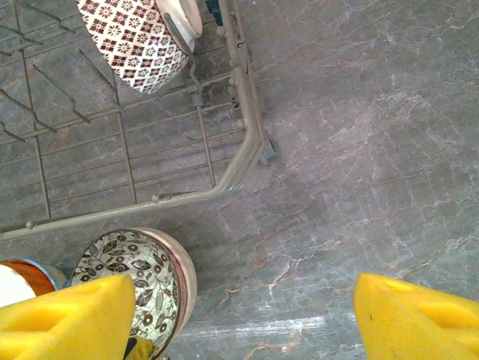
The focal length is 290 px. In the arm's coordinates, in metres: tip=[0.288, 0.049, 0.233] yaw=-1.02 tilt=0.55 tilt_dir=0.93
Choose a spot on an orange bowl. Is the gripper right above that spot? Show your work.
Orange bowl: at (22, 274)
Going straight down, the gripper lands at: (289, 221)
Gap right in the image ≈ -0.252 m
Gap up in the image ≈ -0.049 m
Image right, in the arm's axes = (cos(yaw), sin(yaw)) = (cos(-1.02), sin(-1.02)) = (0.523, -0.852)
Image up, in the arm's axes = (-sin(yaw), cos(yaw)) = (0.852, 0.523)
Move = gap right * image right + gap up * image up = -0.252 * (0.523, -0.852) + (-0.049) * (0.852, 0.523) = (-0.174, 0.189) m
Target = tip + move = (0.288, 0.049) + (-0.174, 0.189) = (0.114, 0.238) m
Length of the move = sqrt((-0.174)^2 + 0.189^2) = 0.257 m
Lined up (within 0.02 m)? 0.257 >= 0.02, so no
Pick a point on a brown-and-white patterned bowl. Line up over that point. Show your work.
Brown-and-white patterned bowl: at (135, 38)
Going straight down, the gripper lands at: (289, 221)
Gap right in the image ≈ -0.102 m
Gap up in the image ≈ 0.144 m
Image right, in the arm's axes = (cos(yaw), sin(yaw)) = (cos(-1.02), sin(-1.02)) = (0.523, -0.852)
Image up, in the arm's axes = (-sin(yaw), cos(yaw)) = (0.852, 0.523)
Move = gap right * image right + gap up * image up = -0.102 * (0.523, -0.852) + 0.144 * (0.852, 0.523) = (0.069, 0.162) m
Target = tip + move = (0.288, 0.049) + (0.069, 0.162) = (0.357, 0.211) m
Length of the move = sqrt(0.069^2 + 0.162^2) = 0.176 m
Lined up to begin with (within 0.02 m)? 0.176 >= 0.02, so no
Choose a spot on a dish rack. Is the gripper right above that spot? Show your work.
Dish rack: at (244, 112)
Going straight down, the gripper lands at: (289, 221)
Gap right in the image ≈ -0.013 m
Gap up in the image ≈ 0.074 m
Image right, in the arm's axes = (cos(yaw), sin(yaw)) = (cos(-1.02), sin(-1.02)) = (0.523, -0.852)
Image up, in the arm's axes = (-sin(yaw), cos(yaw)) = (0.852, 0.523)
Move = gap right * image right + gap up * image up = -0.013 * (0.523, -0.852) + 0.074 * (0.852, 0.523) = (0.056, 0.050) m
Target = tip + move = (0.288, 0.049) + (0.056, 0.050) = (0.344, 0.099) m
Length of the move = sqrt(0.056^2 + 0.050^2) = 0.075 m
Lined up (within 0.02 m)? 0.075 >= 0.02, so no
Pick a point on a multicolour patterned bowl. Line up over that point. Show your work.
Multicolour patterned bowl: at (154, 282)
Going straight down, the gripper lands at: (289, 221)
Gap right in the image ≈ -0.125 m
Gap up in the image ≈ -0.055 m
Image right, in the arm's axes = (cos(yaw), sin(yaw)) = (cos(-1.02), sin(-1.02)) = (0.523, -0.852)
Image up, in the arm's axes = (-sin(yaw), cos(yaw)) = (0.852, 0.523)
Move = gap right * image right + gap up * image up = -0.125 * (0.523, -0.852) + (-0.055) * (0.852, 0.523) = (-0.112, 0.078) m
Target = tip + move = (0.288, 0.049) + (-0.112, 0.078) = (0.176, 0.127) m
Length of the move = sqrt((-0.112)^2 + 0.078^2) = 0.136 m
Lined up to begin with (within 0.02 m)? 0.136 >= 0.02, so no
